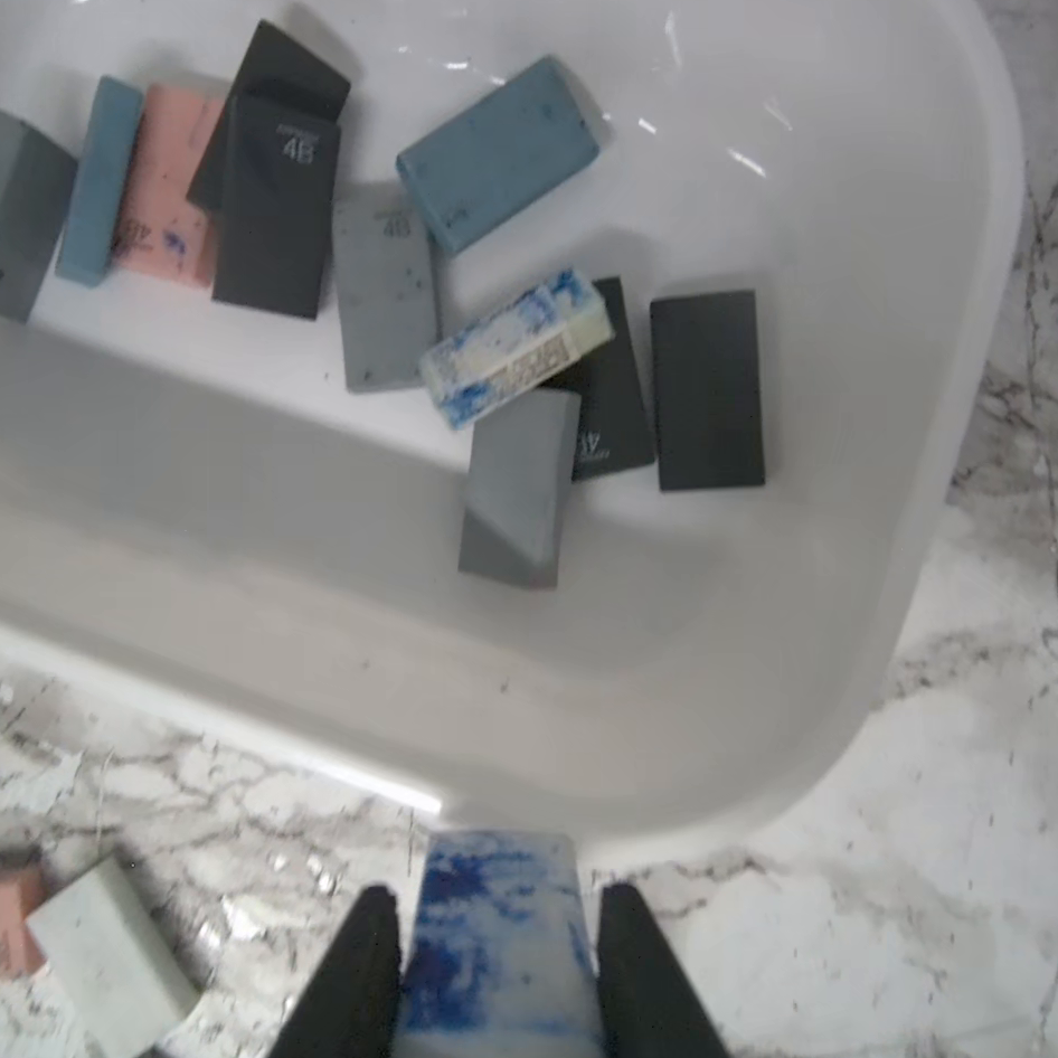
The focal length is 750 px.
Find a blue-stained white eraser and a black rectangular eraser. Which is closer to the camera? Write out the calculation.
Blue-stained white eraser: at (496, 1025), depth ≈ 7.2 cm
Black rectangular eraser: at (704, 330), depth ≈ 18.3 cm
Depths: 7.2 < 18.3
Closer to the camera: blue-stained white eraser
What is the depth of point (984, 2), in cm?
19.0
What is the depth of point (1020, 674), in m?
0.19
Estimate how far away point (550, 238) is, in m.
0.19
